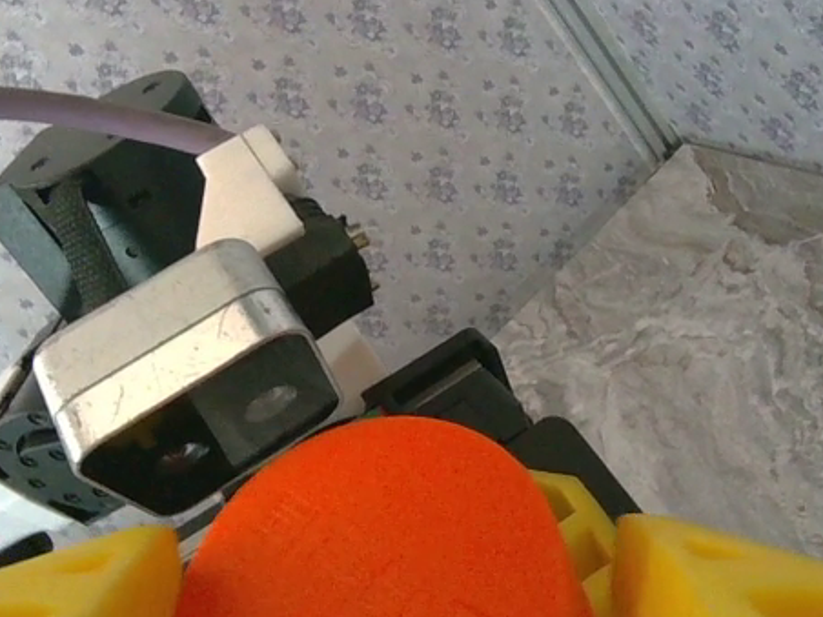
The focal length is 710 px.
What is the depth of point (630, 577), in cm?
8.7
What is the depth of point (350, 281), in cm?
13.3
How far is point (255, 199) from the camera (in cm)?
13.6
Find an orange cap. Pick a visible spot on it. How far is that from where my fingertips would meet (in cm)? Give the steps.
Where the fingertips would meet: at (398, 553), depth ≈ 9.3 cm
Orange cap: at (385, 576), depth ≈ 8.2 cm
Ahead = object depth - fingertip depth = 8.2 - 9.3 = -1.1 cm
Right of the fingertips ≈ -0.2 cm
Down from the fingertips ≈ -0.2 cm
Distance = sqrt(ahead^2 + right^2 + down^2) = sqrt((-1.1)^2 + (-0.2)^2 + (-0.2)^2) = 1.1 cm
